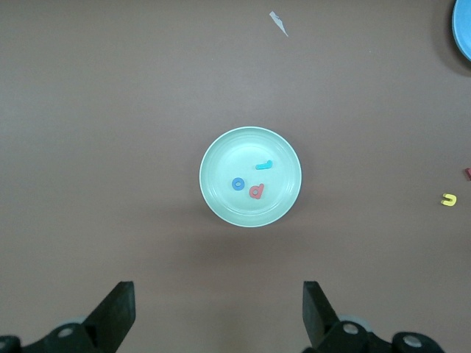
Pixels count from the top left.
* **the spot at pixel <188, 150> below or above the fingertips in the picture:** above
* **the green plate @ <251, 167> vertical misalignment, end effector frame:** 2.0 in up
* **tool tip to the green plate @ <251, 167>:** 16.5 in
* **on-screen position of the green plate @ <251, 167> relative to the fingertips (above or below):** above
